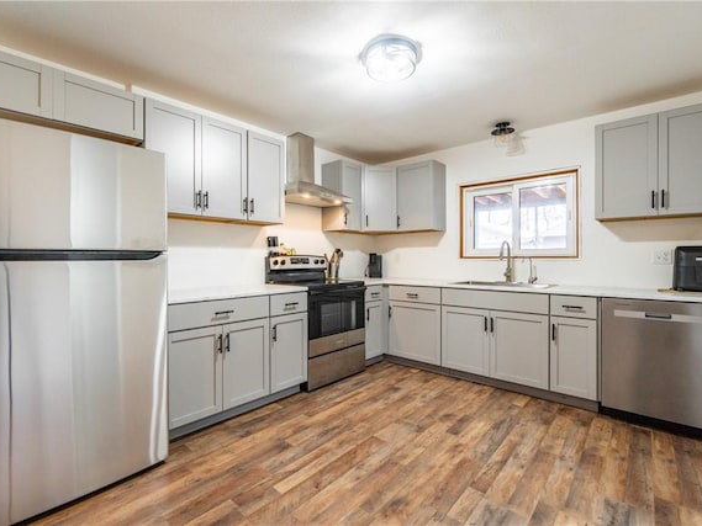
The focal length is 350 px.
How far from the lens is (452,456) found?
78.9 inches

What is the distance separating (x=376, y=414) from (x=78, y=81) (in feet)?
9.09

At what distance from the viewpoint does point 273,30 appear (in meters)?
1.95

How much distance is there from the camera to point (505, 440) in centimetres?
218

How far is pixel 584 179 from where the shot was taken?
3120 mm

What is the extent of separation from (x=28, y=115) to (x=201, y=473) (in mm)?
2078

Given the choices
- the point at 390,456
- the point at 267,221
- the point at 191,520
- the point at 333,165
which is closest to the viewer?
the point at 191,520

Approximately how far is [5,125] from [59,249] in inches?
21.2

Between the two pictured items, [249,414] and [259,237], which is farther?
[259,237]

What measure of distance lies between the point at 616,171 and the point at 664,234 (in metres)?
0.64

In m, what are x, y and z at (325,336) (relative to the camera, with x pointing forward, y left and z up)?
(3.14, 0.23, -0.65)

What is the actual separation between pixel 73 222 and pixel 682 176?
3.70 meters

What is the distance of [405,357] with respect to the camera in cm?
365

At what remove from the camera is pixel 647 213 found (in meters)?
2.57

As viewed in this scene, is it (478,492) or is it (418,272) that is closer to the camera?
(478,492)

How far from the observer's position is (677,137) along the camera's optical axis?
2445mm

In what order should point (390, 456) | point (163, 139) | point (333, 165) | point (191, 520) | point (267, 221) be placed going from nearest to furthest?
point (191, 520), point (390, 456), point (163, 139), point (267, 221), point (333, 165)

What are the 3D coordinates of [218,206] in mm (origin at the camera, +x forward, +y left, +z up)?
(2775, 1022, 441)

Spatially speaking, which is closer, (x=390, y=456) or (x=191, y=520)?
(x=191, y=520)

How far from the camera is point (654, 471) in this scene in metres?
1.83

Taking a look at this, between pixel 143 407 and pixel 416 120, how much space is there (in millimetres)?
2941

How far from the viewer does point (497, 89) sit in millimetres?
2575

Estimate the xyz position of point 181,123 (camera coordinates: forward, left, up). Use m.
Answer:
(2.54, 1.19, 0.99)
